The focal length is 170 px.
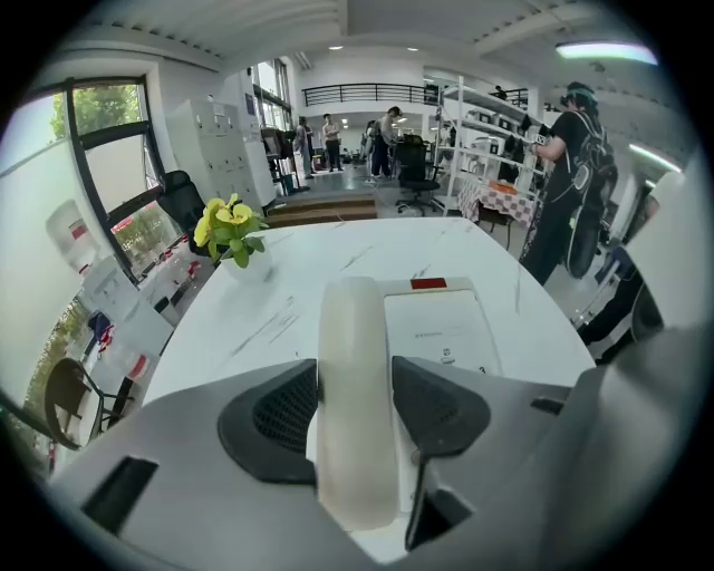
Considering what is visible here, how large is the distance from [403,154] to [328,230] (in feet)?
8.426

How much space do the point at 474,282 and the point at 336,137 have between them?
5.729 metres

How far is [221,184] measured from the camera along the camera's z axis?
1467 millimetres

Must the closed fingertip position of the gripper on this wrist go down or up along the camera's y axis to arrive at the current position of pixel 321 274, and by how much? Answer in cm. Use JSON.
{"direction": "up", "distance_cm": 6.4}

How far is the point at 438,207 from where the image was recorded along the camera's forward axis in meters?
2.574

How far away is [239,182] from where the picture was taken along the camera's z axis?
1.761 m

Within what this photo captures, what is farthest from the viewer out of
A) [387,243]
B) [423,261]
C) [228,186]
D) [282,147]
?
[282,147]

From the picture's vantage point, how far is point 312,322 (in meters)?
0.227

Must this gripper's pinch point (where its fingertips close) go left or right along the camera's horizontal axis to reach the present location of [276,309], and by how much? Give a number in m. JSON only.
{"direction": "left", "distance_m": 0.131}

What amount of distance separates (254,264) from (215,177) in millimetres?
2065

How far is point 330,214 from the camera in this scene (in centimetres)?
228.3

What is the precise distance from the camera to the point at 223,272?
1.076 ft

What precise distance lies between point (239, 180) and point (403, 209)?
243.4 cm

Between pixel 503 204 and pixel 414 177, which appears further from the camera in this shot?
pixel 414 177

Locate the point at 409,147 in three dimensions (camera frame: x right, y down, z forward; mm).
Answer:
(831, -2016, 2084)

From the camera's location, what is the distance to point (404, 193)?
110.65 inches

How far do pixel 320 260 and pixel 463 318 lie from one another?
0.274 meters

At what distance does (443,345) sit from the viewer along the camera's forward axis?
0.138m

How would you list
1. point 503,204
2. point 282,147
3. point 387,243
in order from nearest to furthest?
point 387,243 < point 503,204 < point 282,147

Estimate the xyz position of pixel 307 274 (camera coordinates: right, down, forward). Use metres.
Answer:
(-0.089, -0.011, 0.307)

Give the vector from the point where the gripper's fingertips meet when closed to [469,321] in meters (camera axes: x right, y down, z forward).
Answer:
(0.107, -0.012, 0.038)

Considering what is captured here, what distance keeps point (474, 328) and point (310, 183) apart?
13.899 feet

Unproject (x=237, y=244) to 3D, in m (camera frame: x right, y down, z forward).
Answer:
(-0.188, -0.058, 0.234)

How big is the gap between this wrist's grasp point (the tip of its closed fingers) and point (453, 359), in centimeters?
8.4

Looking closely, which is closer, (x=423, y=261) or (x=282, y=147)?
(x=423, y=261)

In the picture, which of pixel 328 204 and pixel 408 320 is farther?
pixel 328 204

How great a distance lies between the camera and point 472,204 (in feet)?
4.663
